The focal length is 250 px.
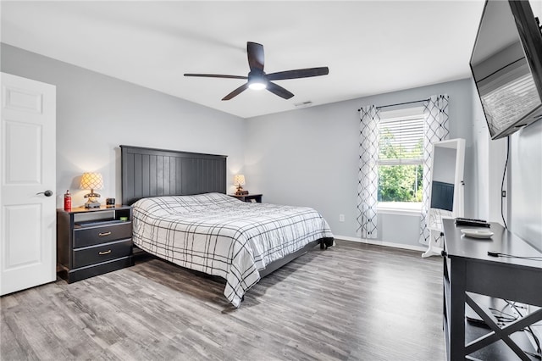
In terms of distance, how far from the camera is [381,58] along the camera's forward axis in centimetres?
289

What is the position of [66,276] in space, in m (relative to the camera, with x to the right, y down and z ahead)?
(-2.26, 1.06, 2.77)

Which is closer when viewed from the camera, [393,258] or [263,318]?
[263,318]

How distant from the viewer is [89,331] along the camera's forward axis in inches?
71.4

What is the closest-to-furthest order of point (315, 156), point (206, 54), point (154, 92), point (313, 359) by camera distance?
point (313, 359) < point (206, 54) < point (154, 92) < point (315, 156)

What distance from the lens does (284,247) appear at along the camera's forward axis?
2.89m

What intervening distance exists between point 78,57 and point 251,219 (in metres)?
2.75

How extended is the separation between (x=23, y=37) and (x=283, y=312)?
11.9 ft

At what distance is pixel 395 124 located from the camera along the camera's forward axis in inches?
162

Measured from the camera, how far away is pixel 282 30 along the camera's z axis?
2340 mm

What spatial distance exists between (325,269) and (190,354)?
1881mm

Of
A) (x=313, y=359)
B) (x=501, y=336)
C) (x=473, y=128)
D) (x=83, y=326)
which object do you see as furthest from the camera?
(x=473, y=128)

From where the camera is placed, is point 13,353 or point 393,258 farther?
point 393,258

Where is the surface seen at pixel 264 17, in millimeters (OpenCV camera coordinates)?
(-55, -1404, 2164)

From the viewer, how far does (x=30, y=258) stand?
2.53m

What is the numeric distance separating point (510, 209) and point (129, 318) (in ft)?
10.1

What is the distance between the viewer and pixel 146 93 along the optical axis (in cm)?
389

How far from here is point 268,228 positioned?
2.70m

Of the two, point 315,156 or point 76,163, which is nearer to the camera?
point 76,163

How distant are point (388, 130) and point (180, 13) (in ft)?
11.3

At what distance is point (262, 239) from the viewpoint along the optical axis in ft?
8.37

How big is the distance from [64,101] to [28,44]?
621mm

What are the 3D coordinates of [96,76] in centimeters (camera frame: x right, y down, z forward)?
(-232, -137, 333)
